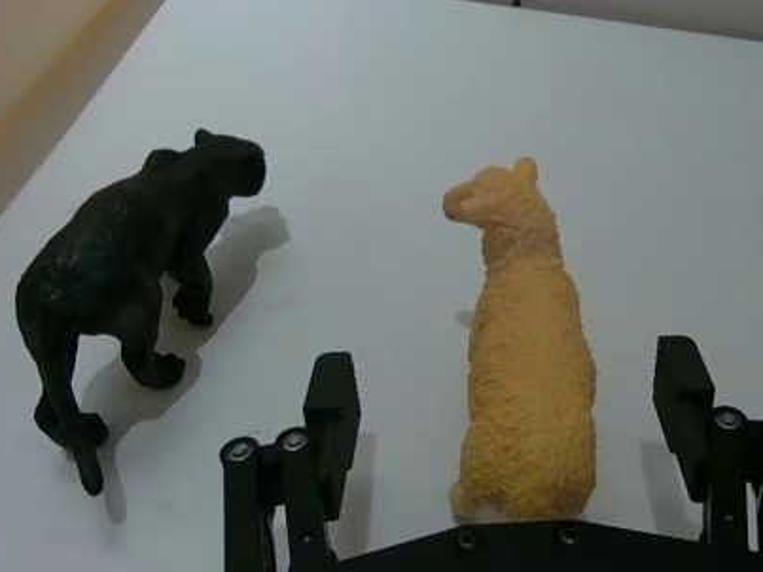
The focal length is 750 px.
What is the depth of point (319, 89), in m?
0.322
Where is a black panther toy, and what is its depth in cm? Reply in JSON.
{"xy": [133, 269], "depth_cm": 17.3}
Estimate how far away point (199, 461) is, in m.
0.189
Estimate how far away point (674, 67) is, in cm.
38.5
